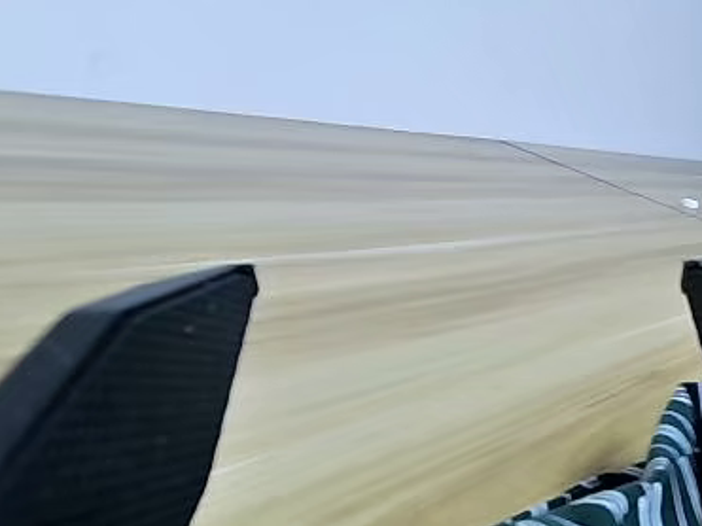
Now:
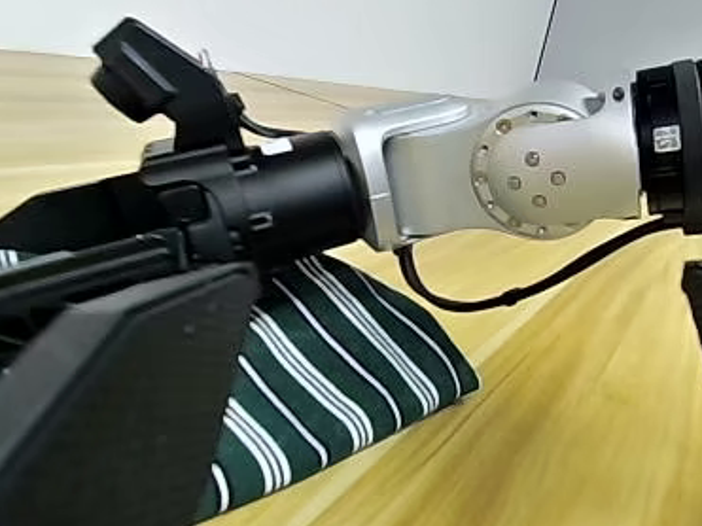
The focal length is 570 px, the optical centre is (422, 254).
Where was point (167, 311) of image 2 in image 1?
on the gripper
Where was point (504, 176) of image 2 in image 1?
out of view
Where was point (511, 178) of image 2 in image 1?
out of view
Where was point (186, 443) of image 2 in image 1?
on the gripper
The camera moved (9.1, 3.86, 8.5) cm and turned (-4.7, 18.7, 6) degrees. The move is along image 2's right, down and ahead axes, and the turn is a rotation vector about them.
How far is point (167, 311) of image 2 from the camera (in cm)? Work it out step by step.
In image 1: it moves with the camera, so can't triangulate
Depth ≈ 6.8 cm
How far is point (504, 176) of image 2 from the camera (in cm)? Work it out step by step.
In image 1: out of view, so can't triangulate
Depth ≈ 21.8 cm
